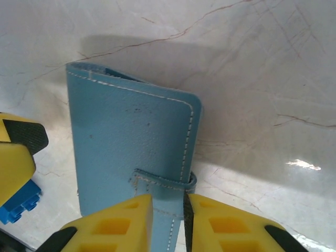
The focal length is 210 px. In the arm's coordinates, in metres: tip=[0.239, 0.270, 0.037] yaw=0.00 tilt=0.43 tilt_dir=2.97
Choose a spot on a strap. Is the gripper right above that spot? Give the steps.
Strap: pixel (160, 181)
Where the gripper would land: (171, 199)
Offset right in the picture ≈ -0.005 m
Offset up in the picture ≈ 0.009 m
Picture right, in the arm's axes = (cos(yaw), sin(yaw)) = (cos(0.00), sin(0.00)) = (1.000, 0.000)
Picture up, in the arm's axes = (-sin(yaw), cos(yaw)) = (0.000, 1.000)
Move = offset right × picture right + offset up × picture up = -0.005 × (1.000, 0.000) + 0.009 × (0.000, 1.000) = (-0.005, 0.009) m
New position = tip + move = (0.239, 0.270) + (-0.005, 0.009) = (0.234, 0.279) m
Length of the move = √((-0.005)² + 0.009²) = 0.010 m
Lined up (within 0.02 m)? 0.010 < 0.02, so yes
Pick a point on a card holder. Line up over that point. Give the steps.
Card holder: pixel (126, 142)
Where the gripper would land: (171, 199)
Offset right in the picture ≈ -0.022 m
Offset up in the picture ≈ 0.025 m
Picture right, in the arm's axes = (cos(yaw), sin(yaw)) = (cos(0.00), sin(0.00)) = (1.000, 0.000)
Picture up, in the arm's axes = (-sin(yaw), cos(yaw)) = (0.000, 1.000)
Move = offset right × picture right + offset up × picture up = -0.022 × (1.000, 0.000) + 0.025 × (0.000, 1.000) = (-0.022, 0.025) m
New position = tip + move = (0.239, 0.270) + (-0.022, 0.025) = (0.217, 0.295) m
Length of the move = √((-0.022)² + 0.025²) = 0.033 m
Lined up to begin with (within 0.02 m)? 0.033 ≥ 0.02, so no
